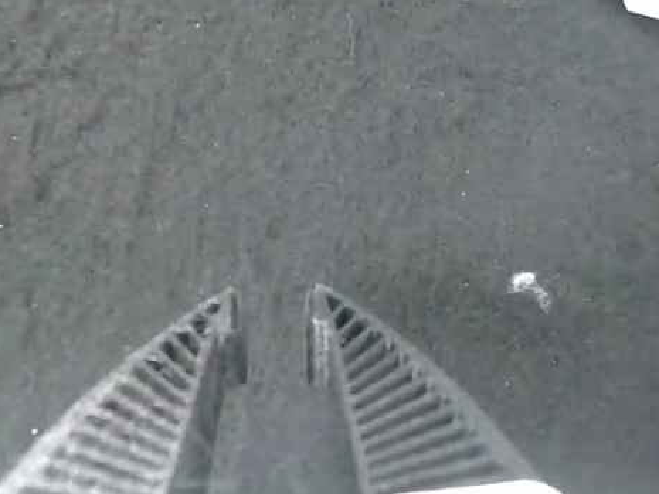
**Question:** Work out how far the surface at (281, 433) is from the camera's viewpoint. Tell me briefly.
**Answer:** 15.7cm, roughly.

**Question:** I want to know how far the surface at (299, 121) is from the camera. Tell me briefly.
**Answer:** Estimated at 17.2cm.

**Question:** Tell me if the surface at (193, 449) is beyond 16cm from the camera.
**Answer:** nope

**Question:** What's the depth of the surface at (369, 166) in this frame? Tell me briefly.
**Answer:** Its depth is about 17.1cm.

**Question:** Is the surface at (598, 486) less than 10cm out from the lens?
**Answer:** nope

